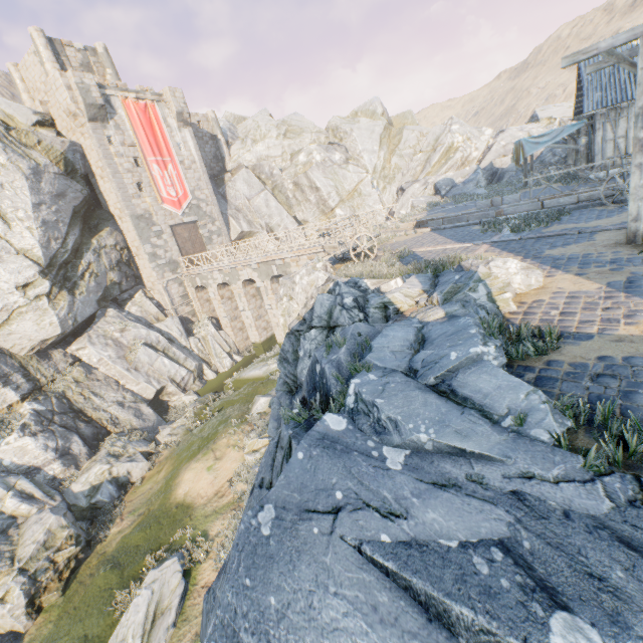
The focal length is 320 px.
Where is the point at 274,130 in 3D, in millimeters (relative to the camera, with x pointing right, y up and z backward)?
(-5508, 22566, -37906)

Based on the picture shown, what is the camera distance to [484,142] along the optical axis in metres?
31.8

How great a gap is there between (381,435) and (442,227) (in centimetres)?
1429

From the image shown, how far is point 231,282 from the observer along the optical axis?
25859mm

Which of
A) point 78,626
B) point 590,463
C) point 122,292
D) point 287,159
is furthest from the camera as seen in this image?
point 287,159

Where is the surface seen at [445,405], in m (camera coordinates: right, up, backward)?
(1.35, -0.92, -3.51)

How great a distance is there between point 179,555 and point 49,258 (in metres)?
19.1

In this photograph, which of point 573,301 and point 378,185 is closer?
point 573,301

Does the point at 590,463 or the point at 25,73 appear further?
the point at 25,73

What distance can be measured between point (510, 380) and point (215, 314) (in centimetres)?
2968

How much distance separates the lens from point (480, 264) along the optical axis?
6742 millimetres

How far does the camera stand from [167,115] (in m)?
27.6

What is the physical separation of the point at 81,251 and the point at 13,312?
19.4 feet

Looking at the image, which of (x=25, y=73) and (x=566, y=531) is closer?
(x=566, y=531)

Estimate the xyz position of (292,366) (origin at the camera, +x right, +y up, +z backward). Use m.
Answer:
(-0.86, -1.34, -9.62)

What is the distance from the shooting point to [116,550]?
13375mm

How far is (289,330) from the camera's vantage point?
10.5 meters

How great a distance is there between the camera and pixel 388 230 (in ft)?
66.2

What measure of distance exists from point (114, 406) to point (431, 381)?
74.7 feet

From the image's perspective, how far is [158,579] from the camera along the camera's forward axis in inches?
428

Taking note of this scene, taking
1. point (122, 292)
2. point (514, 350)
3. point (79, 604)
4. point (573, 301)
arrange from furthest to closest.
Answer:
point (122, 292)
point (79, 604)
point (573, 301)
point (514, 350)

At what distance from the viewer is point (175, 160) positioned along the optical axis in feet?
92.0

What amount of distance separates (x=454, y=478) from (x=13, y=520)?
65.6 feet
